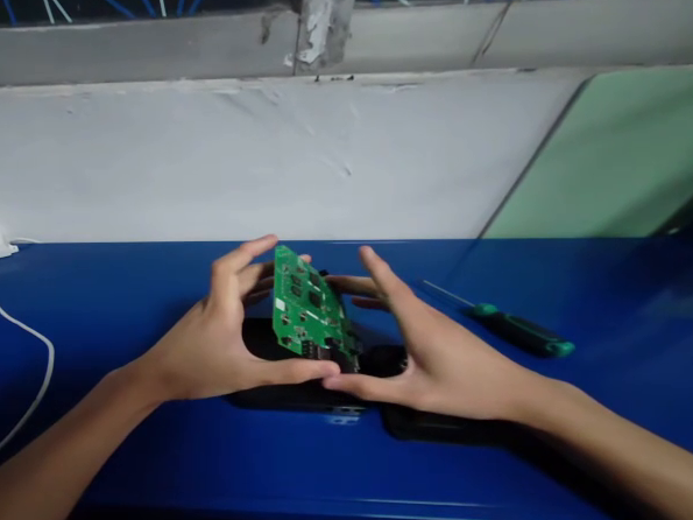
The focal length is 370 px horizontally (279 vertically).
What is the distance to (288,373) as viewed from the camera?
0.208 metres

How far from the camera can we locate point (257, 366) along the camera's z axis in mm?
205

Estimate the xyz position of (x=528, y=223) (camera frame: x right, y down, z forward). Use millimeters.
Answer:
(226, -58, 608)

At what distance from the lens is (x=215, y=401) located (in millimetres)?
250

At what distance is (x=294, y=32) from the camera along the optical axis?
0.420 m

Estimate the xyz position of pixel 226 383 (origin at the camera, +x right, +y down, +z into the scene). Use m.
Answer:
(-0.067, 0.095, 0.197)

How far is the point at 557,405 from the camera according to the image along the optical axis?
0.256 meters

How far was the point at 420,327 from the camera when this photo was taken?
254mm

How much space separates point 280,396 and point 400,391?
89 mm

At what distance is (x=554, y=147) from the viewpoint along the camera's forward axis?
522 mm

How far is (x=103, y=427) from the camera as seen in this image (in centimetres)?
16.8

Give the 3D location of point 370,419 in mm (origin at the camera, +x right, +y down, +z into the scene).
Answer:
(18, 157, 279)

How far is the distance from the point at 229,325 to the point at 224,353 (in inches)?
0.89

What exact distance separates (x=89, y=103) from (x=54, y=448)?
41.8cm

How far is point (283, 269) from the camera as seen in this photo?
240mm
